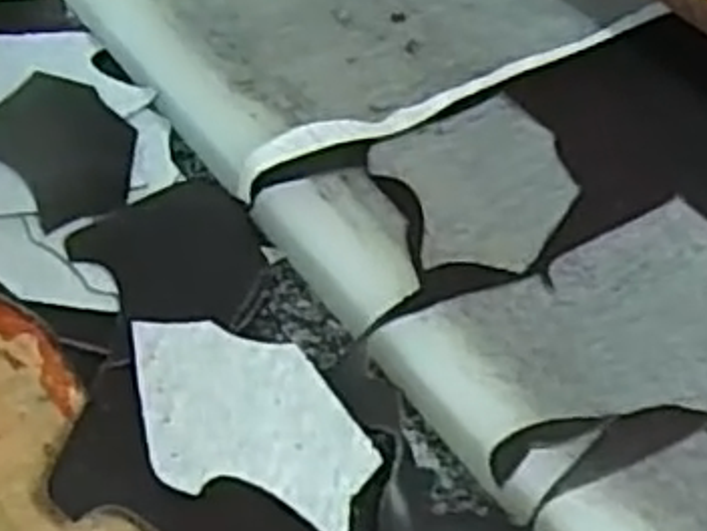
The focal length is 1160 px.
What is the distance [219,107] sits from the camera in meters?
0.67

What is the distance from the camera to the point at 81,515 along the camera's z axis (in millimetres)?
496

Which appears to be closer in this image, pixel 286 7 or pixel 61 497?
pixel 61 497

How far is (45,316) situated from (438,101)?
259 mm

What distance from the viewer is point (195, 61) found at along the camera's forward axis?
68.2cm

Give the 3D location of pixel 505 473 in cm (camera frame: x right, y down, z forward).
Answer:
(6.6, 9.1, 51.7)

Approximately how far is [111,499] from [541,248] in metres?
0.25

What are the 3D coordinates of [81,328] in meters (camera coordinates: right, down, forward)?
(-0.135, 0.031, 0.570)

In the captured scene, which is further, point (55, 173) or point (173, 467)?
point (55, 173)

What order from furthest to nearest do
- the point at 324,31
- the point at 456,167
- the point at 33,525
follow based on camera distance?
the point at 324,31
the point at 456,167
the point at 33,525

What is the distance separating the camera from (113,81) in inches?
27.97

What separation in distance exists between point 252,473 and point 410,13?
1.105ft

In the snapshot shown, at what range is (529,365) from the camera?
1.820ft

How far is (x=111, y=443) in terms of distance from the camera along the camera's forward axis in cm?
51.7

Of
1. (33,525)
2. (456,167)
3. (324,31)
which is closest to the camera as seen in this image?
(33,525)

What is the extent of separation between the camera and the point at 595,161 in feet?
2.15

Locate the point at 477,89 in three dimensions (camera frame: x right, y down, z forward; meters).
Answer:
(0.072, -0.103, 0.684)

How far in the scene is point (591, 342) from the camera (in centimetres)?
56.7

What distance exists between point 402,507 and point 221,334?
0.13 meters

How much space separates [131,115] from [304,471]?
26.3 centimetres

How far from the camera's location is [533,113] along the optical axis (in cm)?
67.2

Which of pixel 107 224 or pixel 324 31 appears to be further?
pixel 324 31

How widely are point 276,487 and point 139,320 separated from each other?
0.11 metres
